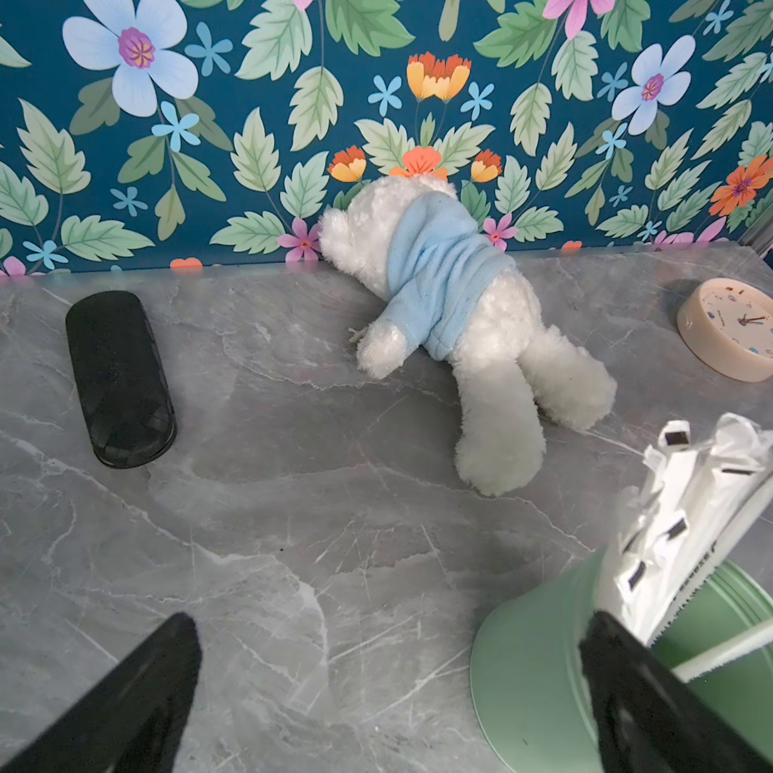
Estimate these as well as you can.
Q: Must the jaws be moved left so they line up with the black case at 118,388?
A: Yes.
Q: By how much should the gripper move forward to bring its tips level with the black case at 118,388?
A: 23.8 cm.
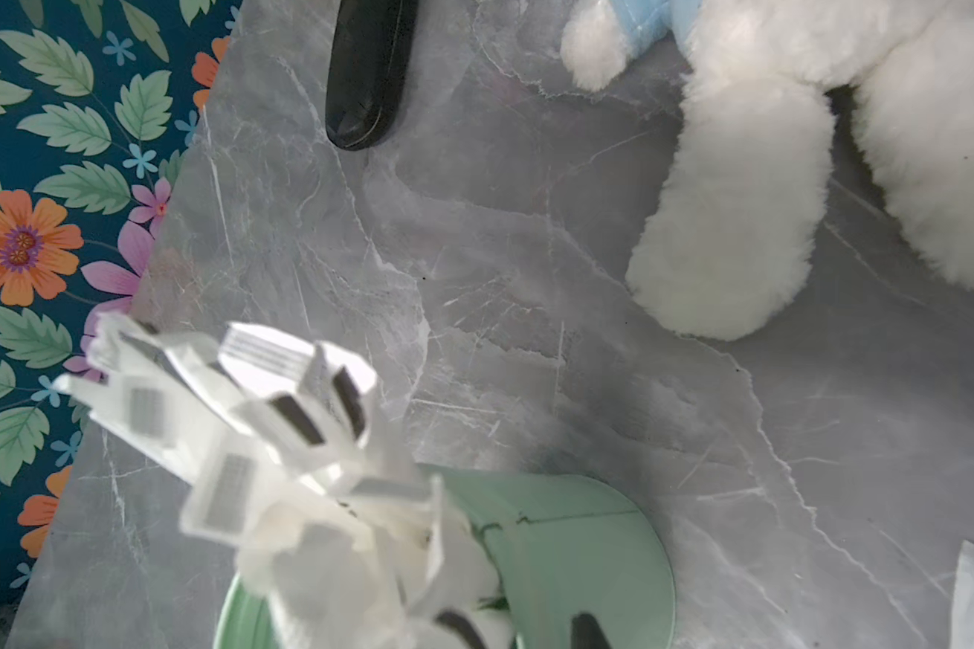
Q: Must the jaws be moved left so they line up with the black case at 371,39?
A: Yes.
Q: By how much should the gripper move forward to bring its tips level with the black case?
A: 36.0 cm.
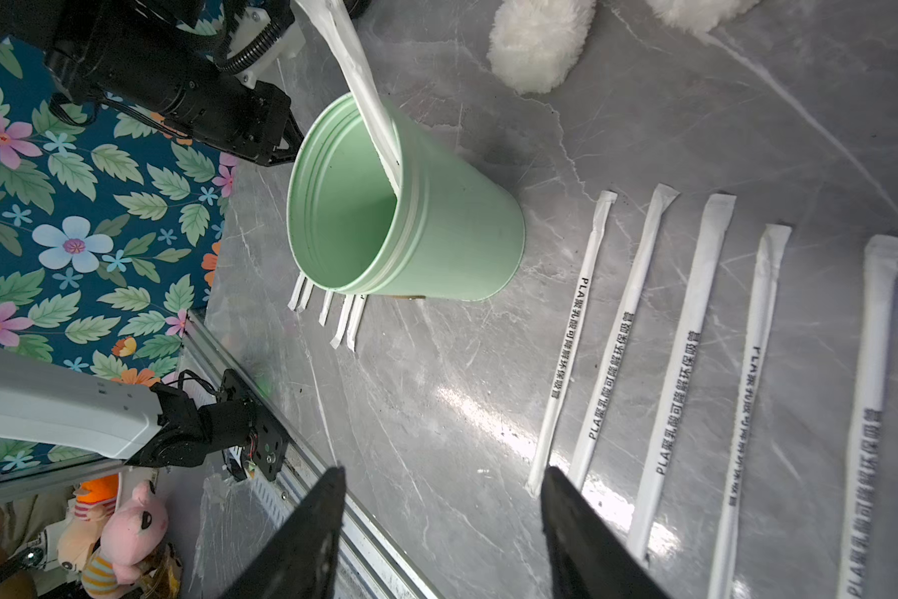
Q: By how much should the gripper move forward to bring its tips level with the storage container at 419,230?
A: 11.2 cm.
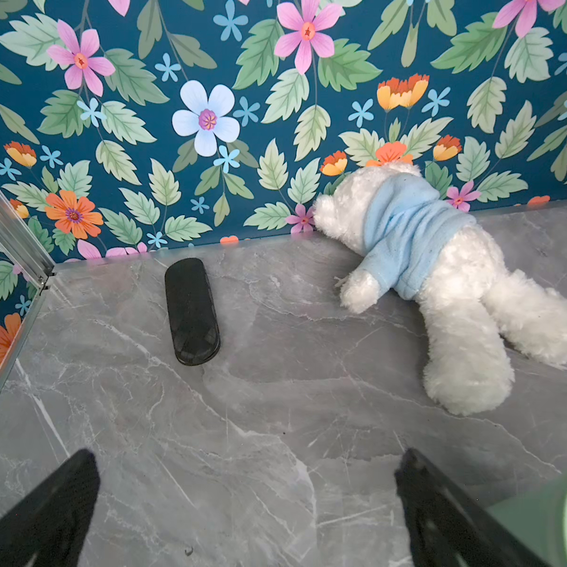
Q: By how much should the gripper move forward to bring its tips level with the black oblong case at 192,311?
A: 28.5 cm.
